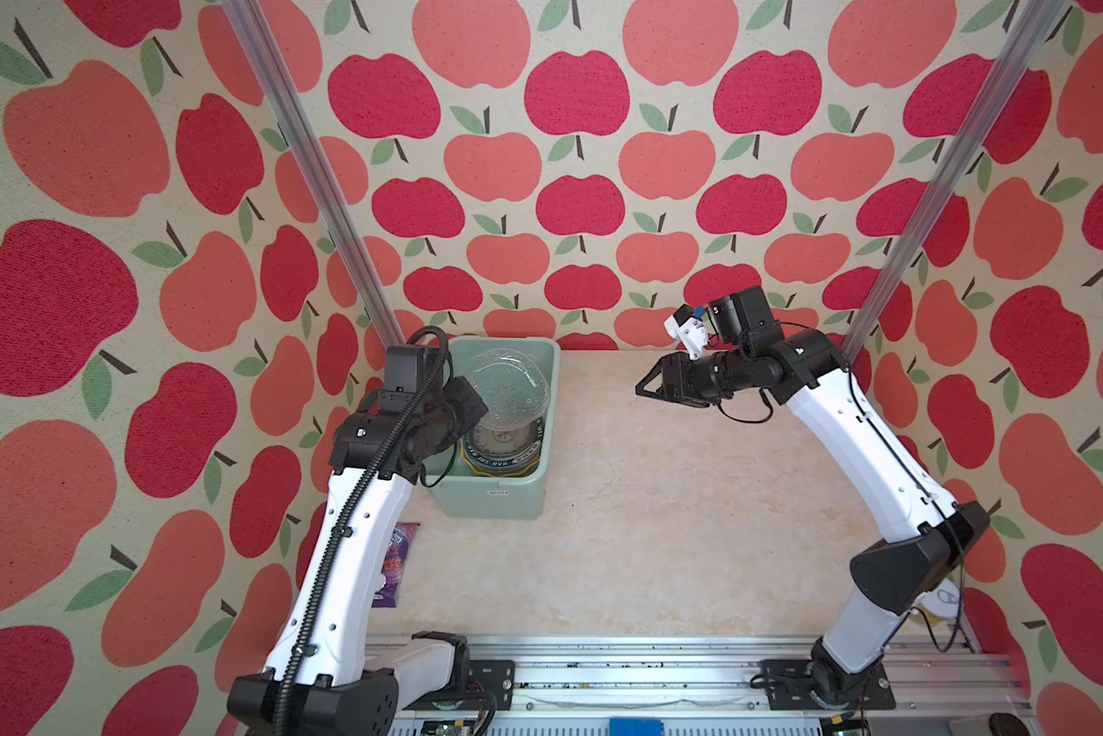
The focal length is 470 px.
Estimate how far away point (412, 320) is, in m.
1.19
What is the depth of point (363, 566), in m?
0.41
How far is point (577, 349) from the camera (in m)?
1.26
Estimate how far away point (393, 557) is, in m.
0.87
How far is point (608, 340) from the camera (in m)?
1.25
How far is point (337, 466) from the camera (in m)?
0.45
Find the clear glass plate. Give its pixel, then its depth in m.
(594, 424), 1.095 m
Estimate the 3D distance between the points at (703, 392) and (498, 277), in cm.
65.3
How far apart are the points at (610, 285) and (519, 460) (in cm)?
46.6
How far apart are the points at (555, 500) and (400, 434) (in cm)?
55.8
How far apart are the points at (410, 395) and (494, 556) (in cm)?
49.9
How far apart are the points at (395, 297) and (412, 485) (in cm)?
78.9
